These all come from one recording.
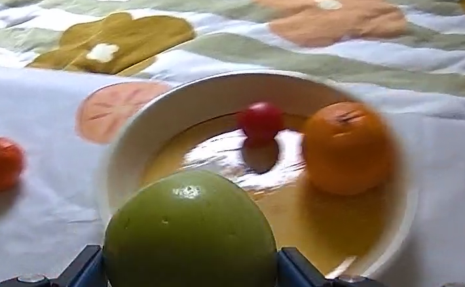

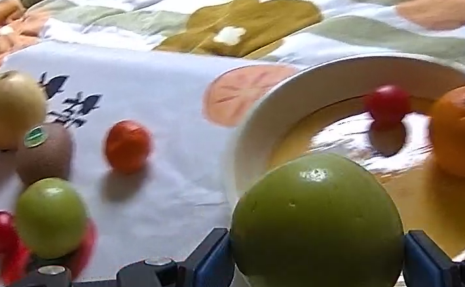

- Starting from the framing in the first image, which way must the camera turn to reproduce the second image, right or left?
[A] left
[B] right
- A
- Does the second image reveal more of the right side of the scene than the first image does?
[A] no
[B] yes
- A
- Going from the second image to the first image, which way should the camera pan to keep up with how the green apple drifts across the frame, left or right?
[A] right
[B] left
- B
